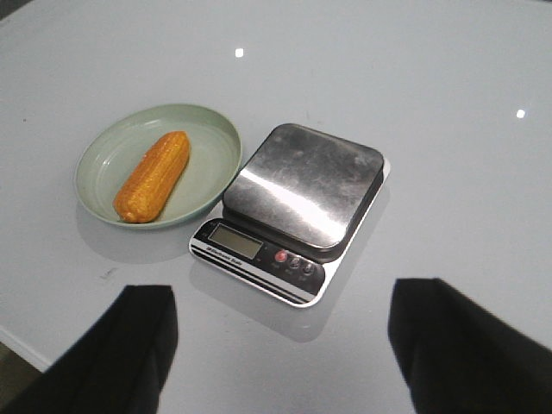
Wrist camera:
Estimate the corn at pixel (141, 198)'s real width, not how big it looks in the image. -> 4.6 cm
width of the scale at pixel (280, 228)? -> 13.9 cm
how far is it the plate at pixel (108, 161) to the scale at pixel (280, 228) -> 25.8 cm
